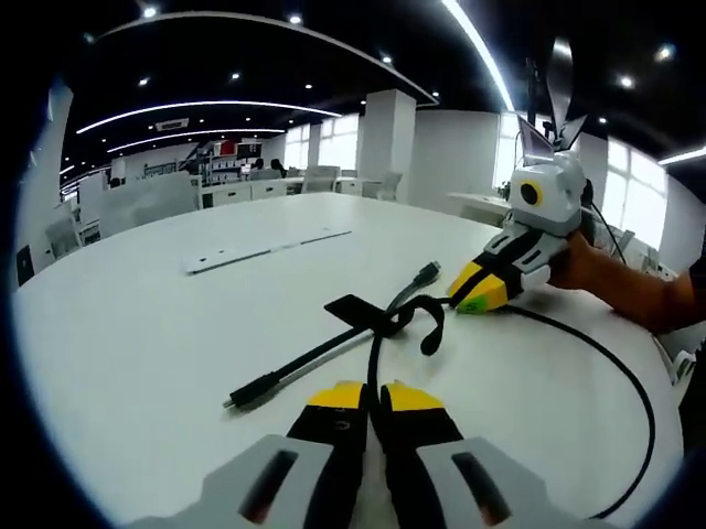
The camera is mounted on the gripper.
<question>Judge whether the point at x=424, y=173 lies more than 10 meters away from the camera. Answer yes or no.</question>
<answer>no</answer>
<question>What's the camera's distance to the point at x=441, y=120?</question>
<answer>around 408.5 centimeters</answer>
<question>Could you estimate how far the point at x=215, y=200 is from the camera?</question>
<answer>around 167.7 centimeters</answer>
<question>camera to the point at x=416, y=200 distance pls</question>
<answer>around 498.8 centimeters</answer>
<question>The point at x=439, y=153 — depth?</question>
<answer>around 435.1 centimeters</answer>
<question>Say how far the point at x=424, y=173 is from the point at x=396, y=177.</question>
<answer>around 173.3 centimeters</answer>
